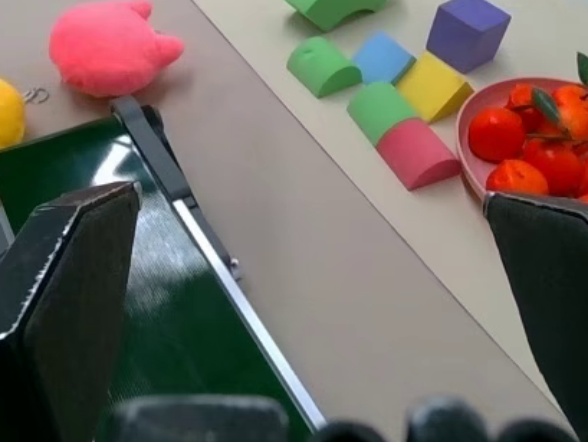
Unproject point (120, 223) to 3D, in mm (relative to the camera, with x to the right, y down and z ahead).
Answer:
(-28, 0, 90)

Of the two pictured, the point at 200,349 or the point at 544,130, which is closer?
the point at 200,349

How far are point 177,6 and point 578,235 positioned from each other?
0.563 meters

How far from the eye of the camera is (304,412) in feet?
0.872

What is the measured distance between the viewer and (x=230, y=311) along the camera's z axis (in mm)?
294

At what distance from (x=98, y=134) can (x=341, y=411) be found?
0.220 m

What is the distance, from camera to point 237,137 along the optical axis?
455 millimetres

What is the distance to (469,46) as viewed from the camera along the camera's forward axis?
1.680 feet

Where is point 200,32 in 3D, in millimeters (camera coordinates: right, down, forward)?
(-93, -186, 545)

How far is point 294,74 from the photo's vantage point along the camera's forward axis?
1.661 ft

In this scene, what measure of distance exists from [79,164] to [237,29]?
10.92 inches

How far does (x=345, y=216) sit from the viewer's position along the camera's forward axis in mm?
417

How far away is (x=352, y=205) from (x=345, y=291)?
76 millimetres

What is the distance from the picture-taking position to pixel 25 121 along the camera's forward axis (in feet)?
1.390

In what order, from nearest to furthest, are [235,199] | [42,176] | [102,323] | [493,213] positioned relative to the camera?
1. [102,323]
2. [493,213]
3. [42,176]
4. [235,199]

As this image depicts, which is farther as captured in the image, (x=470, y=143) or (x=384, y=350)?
(x=470, y=143)

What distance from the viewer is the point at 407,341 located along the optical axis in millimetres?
358

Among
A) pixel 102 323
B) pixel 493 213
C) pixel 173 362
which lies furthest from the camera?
pixel 173 362

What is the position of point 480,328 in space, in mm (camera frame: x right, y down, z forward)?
(118, 68, 371)

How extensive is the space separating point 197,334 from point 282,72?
0.300 metres

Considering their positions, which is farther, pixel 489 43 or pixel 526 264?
pixel 489 43

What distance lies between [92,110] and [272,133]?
14.6cm

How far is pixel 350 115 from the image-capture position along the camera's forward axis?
18.91 inches
